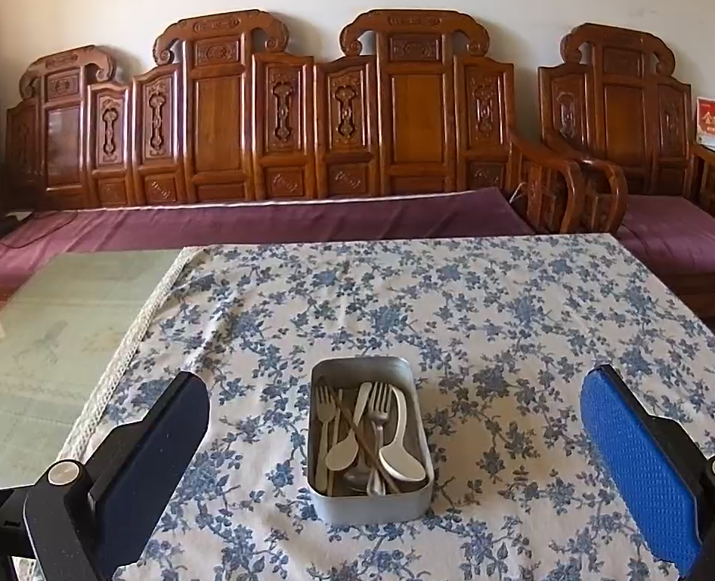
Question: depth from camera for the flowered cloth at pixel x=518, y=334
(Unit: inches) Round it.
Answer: About 27 inches

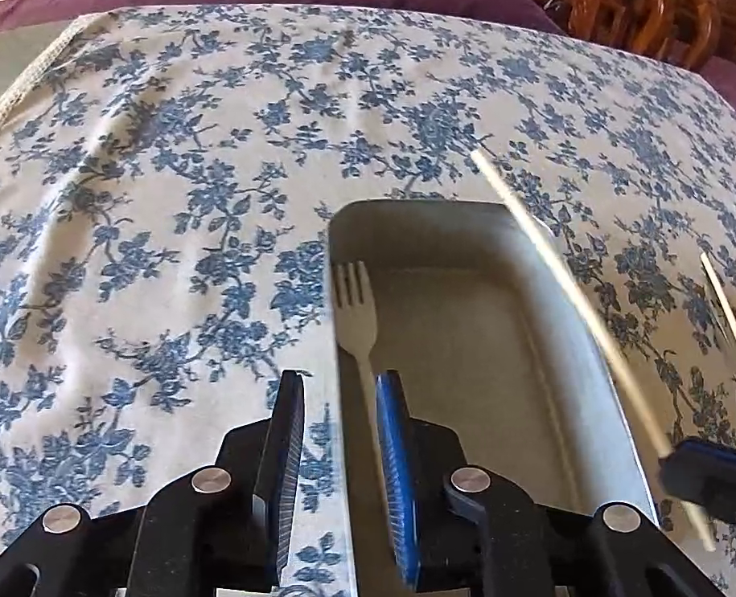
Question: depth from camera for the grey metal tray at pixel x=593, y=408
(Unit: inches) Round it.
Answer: About 8 inches

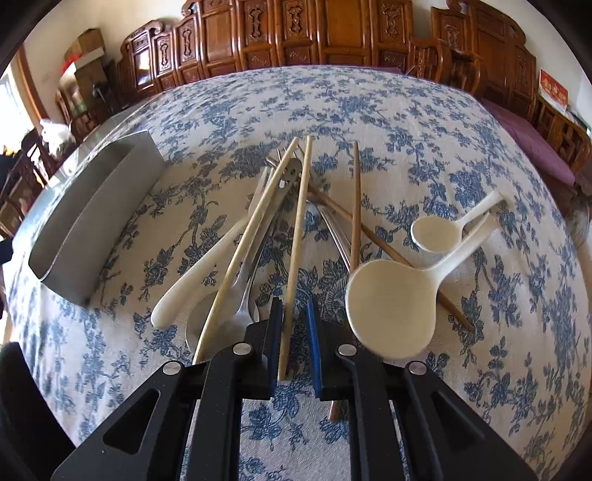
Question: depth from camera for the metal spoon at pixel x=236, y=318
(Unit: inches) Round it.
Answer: About 5 inches

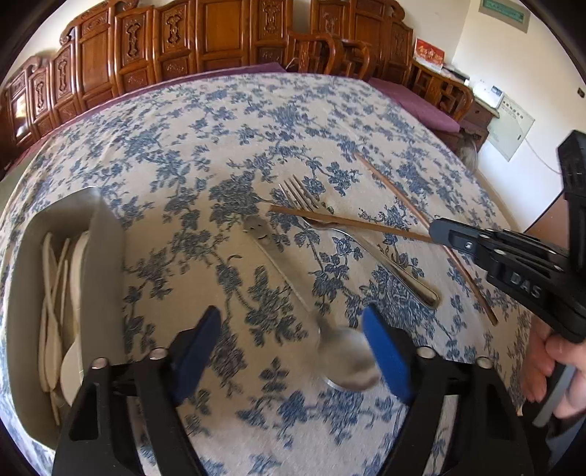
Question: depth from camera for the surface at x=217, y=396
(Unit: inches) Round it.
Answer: About 5 inches

